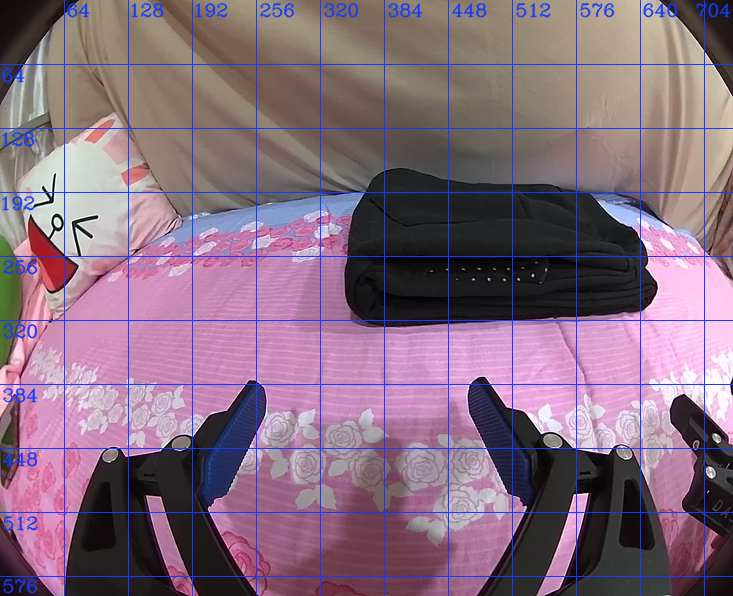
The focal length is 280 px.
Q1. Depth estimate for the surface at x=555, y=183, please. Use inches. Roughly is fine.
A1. Estimated at 15 inches.

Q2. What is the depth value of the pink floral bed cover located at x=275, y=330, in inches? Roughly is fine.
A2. Approximately 9 inches.

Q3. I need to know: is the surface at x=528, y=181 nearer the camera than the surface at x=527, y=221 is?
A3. no

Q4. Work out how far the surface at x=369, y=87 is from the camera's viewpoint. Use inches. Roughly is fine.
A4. Estimated at 11 inches.

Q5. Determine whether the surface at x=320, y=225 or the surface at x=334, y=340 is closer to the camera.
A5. The surface at x=334, y=340 is in front.

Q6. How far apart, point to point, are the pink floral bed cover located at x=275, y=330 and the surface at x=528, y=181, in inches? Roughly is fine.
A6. Around 17 inches, point to point.

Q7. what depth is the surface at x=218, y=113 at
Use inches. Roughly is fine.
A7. About 13 inches.

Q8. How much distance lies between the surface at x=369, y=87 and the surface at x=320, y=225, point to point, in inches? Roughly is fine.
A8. Close to 8 inches.

